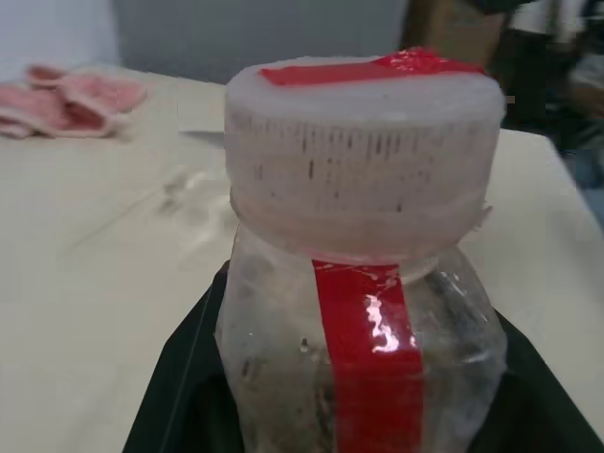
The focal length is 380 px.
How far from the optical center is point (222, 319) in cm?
6.6

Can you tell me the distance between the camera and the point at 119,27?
76.4 cm

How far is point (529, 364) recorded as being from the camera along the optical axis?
0.064m

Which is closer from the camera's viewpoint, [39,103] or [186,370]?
[186,370]

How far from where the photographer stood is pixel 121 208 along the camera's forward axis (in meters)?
0.327

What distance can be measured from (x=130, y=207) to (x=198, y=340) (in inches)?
11.73

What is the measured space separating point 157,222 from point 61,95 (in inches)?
10.54

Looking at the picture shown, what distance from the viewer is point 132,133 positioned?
46.5 centimetres

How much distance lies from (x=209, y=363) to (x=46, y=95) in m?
0.530

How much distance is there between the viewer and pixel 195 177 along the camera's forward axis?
0.378 metres

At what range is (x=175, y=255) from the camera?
28.2 cm

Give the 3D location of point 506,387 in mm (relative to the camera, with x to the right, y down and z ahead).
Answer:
(34, 27, 62)

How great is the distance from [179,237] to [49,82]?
1.093ft

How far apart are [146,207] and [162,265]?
83 mm

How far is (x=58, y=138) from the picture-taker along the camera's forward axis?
44.2cm

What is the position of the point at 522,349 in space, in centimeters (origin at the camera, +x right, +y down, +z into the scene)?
(3.9, 2.2, 6.6)

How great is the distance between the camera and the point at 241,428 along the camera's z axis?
62 mm

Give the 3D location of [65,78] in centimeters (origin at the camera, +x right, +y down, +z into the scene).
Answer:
(-29.3, -18.4, 46.3)
